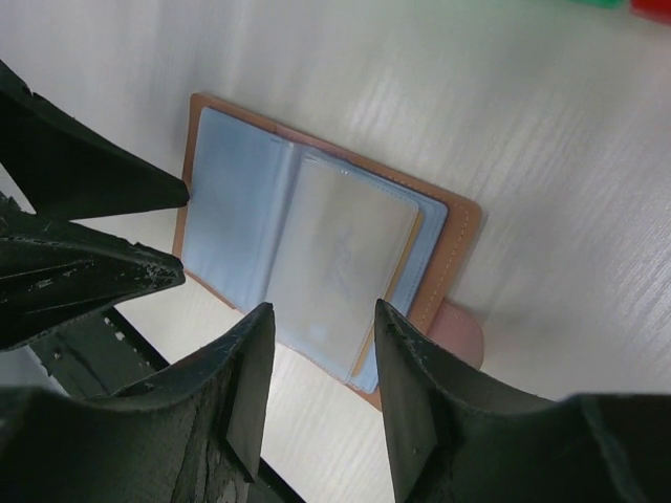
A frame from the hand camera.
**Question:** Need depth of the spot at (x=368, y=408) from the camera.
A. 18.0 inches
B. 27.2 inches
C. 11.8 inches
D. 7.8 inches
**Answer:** D

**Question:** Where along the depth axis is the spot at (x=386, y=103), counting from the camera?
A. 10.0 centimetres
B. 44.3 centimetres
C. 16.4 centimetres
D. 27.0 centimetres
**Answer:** C

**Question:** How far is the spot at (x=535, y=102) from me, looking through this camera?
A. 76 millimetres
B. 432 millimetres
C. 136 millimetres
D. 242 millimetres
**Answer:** C

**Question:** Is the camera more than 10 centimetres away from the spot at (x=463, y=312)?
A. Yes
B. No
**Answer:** A

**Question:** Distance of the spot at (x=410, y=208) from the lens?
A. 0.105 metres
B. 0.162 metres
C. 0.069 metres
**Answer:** B

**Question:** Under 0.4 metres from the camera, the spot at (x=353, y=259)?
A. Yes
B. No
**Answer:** A

